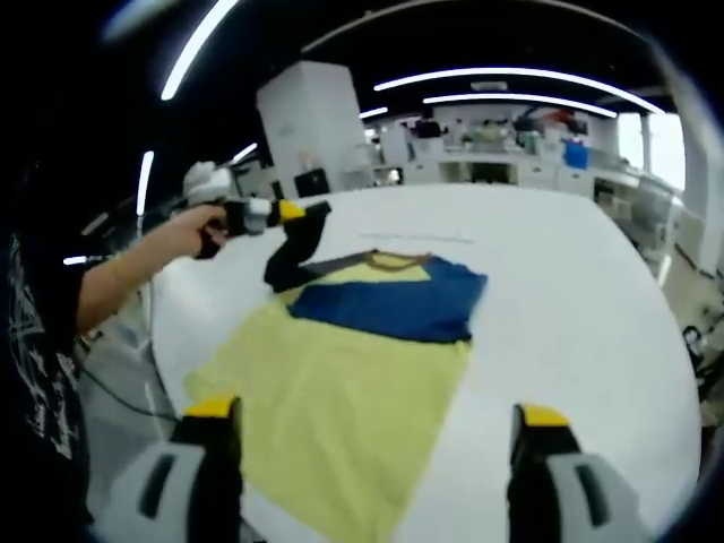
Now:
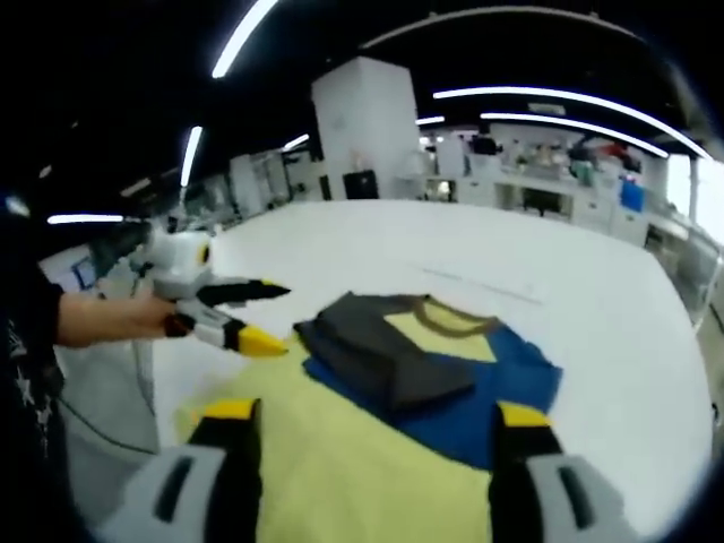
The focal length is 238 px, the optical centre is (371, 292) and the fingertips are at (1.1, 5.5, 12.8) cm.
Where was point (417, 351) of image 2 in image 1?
[370, 284]
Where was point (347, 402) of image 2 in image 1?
[325, 324]
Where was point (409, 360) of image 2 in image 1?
[365, 291]
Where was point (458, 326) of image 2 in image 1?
[400, 263]
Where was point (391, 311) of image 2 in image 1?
[348, 264]
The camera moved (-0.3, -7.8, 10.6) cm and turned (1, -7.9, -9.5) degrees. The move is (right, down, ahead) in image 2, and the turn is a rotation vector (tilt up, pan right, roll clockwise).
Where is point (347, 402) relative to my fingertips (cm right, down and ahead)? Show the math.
In image 1: (325, 324)
Lens distortion: too large to triangulate
Depth ≈ 24.3 cm
Right of the camera ≈ -2.7 cm
Down from the camera ≈ 12.1 cm
Offset = (right, down, depth) - fingertips = (-2.7, 12.1, 24.3) - (1.1, 5.5, 12.8) = (-3.8, 6.6, 11.5) cm
Between the fingers? no
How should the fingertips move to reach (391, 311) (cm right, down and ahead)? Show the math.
In image 1: (348, 264)
Lens distortion: small
Without the rotation = (348, 264) rotated by (-1, 7.9, 9.5) degrees = (385, 268)
Disparity in y = 268 - 311 = -43 px
Pixels from centre = 268 - 292 = -24 px
Depth = (focal length × move down - pixels from centre × move ahead) / disparity = (238 × (-7.8) - (-24) × 10.6) / (-43) = (-1856.4 - (-254.4)) / (-43) = -1602 / (-43) = 37.3 cm
Right of the camera = (x - centre x) × depth / focal length = (391 - 371) × 37.3 / 238 = 3.1 cm
Down from the camera = (y - centre y) × depth / focal length = (311 - 292) × 37.3 / 238 = 3.0 cm
Offset = (right, down, depth) - fingertips = (3.1, 3.0, 37.3) - (1.1, 5.5, 12.8) = (2.0, -2.5, 24.5) cm
Between the fingers? no
